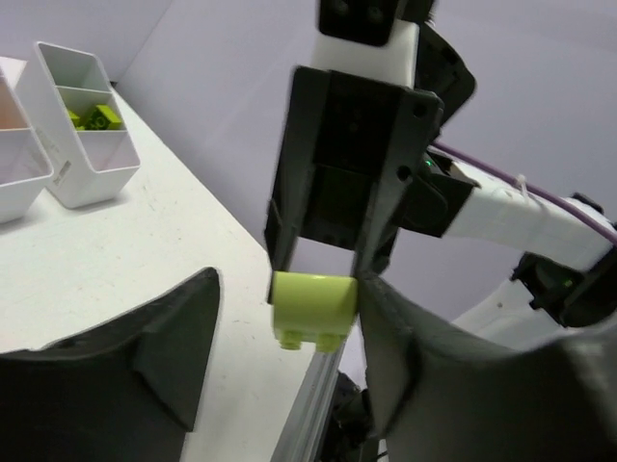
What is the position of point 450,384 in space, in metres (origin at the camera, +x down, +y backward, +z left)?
(0.022, -0.054, -0.021)

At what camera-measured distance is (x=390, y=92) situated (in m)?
0.203

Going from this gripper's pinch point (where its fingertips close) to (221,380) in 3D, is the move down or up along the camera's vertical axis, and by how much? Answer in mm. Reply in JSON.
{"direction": "down", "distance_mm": 169}

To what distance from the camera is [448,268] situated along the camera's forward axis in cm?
76.5

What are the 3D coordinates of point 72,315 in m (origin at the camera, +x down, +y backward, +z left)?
(0.084, -0.392, 0.239)

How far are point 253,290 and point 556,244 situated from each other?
0.453 meters

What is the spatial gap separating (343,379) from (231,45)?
67.6 cm

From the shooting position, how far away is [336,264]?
81.3 cm

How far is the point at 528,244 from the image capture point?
37.2cm

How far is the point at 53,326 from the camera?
370mm

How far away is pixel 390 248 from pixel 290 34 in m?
0.632

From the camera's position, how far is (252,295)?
0.648 meters

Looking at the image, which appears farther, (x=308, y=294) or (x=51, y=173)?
(x=51, y=173)

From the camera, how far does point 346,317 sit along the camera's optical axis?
151mm

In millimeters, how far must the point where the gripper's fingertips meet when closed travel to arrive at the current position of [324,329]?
26

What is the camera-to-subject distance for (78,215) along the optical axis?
0.488 metres

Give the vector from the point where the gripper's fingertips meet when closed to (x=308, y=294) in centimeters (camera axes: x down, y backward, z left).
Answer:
(0.7, 0.0, -0.8)

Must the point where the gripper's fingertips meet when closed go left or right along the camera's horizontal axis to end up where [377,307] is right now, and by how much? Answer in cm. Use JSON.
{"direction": "right", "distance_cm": 2.7}

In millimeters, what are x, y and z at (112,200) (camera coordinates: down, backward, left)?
(-50, -554, 278)

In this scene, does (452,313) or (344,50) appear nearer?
(344,50)

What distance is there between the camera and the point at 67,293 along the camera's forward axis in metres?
0.404

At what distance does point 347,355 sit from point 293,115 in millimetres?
627

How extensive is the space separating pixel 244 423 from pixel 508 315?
344mm

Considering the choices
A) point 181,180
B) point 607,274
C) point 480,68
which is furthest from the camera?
point 181,180

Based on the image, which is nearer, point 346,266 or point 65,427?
point 65,427

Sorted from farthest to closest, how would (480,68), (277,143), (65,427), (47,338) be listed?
(277,143) → (480,68) → (47,338) → (65,427)

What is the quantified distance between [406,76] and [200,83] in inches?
26.96
